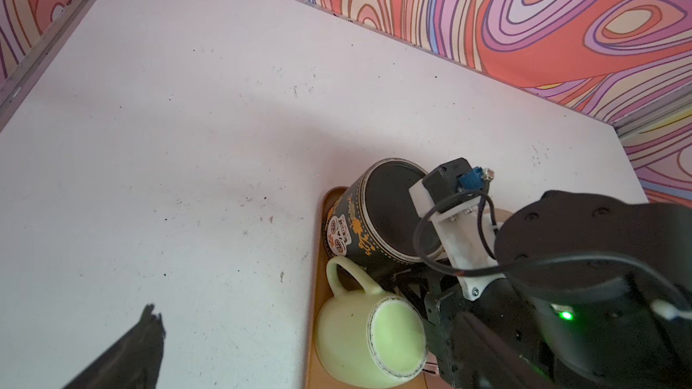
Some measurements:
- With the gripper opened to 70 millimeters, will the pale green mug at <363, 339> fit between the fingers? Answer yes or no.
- no
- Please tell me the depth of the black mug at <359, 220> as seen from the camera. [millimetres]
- 294 millimeters
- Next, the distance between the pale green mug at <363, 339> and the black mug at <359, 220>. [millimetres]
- 97 millimeters
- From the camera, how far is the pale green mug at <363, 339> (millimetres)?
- 243 millimeters
